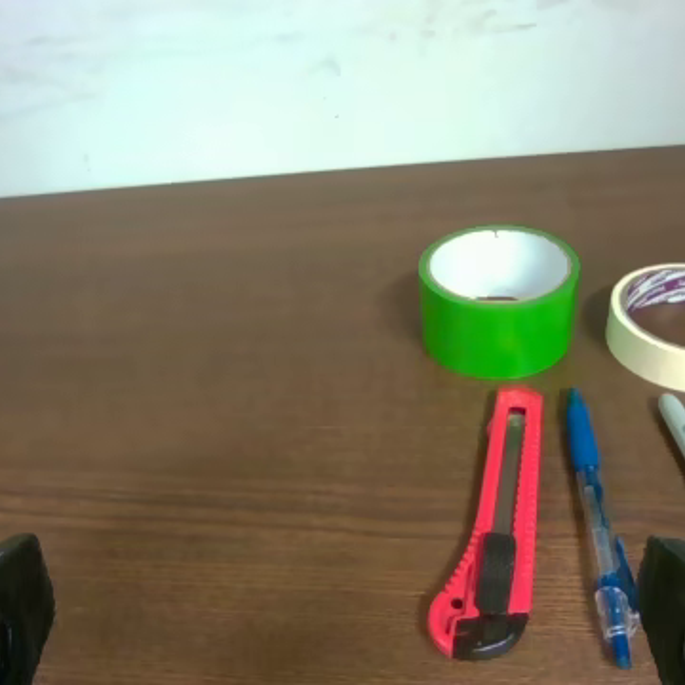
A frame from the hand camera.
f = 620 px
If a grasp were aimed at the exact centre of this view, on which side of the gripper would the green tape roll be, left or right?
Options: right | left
right
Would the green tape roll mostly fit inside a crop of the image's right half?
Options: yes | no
yes
